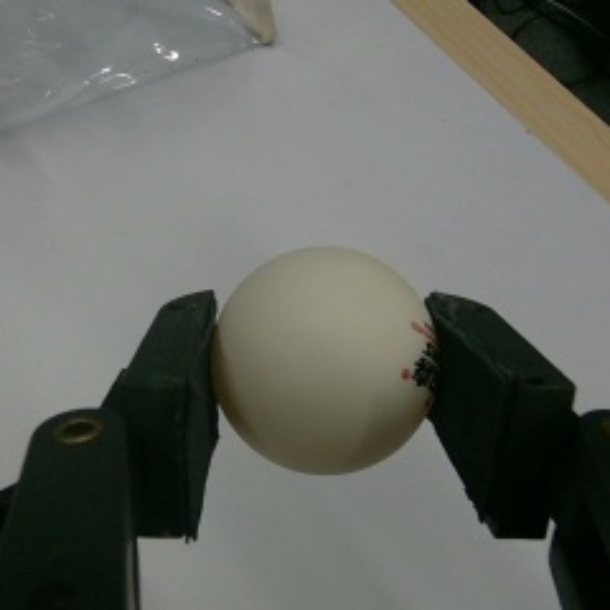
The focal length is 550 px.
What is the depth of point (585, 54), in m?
1.490
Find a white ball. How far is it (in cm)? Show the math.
Position in the image: (324, 359)
Edges: (325, 247), (325, 474)
Apparent span = 474 - 247 = 227 px
Physical span: about 3.7 cm
Depth = focal length * physical span / apparent span = 550 * 3.7 / 227 = 9.0 cm
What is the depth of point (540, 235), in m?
0.320
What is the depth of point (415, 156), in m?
0.333
